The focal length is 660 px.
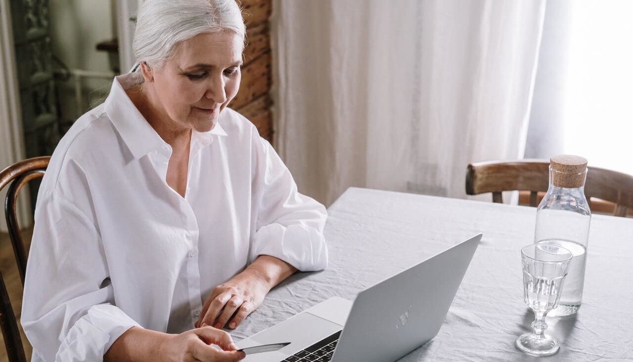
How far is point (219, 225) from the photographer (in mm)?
1378

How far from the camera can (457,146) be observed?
2660 millimetres

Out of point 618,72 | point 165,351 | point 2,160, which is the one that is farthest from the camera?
point 2,160

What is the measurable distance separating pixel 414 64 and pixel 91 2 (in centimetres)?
172

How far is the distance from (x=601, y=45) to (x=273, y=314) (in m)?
1.81

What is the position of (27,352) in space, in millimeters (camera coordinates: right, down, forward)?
(-994, 592, 2287)

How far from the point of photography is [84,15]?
3.37 meters

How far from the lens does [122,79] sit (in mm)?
1319

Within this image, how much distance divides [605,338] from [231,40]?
833 millimetres

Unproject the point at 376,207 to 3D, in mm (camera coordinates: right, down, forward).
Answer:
(156, 70, 1735)

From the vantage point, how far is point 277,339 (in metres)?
1.11

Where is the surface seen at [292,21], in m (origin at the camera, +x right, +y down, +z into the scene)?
(-0.10, -0.68, 2.84)

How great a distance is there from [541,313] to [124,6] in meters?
2.08

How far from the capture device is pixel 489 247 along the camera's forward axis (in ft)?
4.92

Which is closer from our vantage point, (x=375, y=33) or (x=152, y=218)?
(x=152, y=218)

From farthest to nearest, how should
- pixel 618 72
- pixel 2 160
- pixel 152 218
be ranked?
pixel 2 160, pixel 618 72, pixel 152 218

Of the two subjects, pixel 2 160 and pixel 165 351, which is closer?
pixel 165 351

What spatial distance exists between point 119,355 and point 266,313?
0.89ft

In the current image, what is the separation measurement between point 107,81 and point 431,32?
68.7 inches

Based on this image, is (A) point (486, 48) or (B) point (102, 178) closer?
(B) point (102, 178)

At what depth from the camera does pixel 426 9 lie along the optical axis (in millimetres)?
2586

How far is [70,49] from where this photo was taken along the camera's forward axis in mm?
3451

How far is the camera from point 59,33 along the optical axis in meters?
3.42
